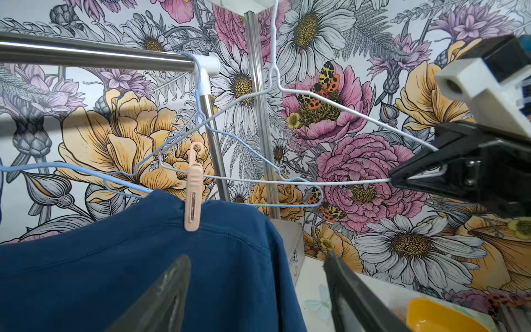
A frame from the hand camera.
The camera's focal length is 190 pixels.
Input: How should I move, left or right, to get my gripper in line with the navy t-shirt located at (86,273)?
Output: left
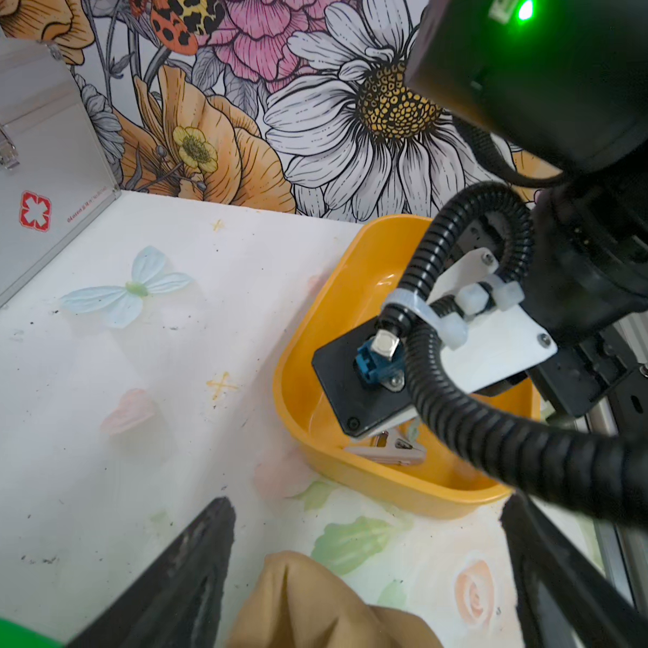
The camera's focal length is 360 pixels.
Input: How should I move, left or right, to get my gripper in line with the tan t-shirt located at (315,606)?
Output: left
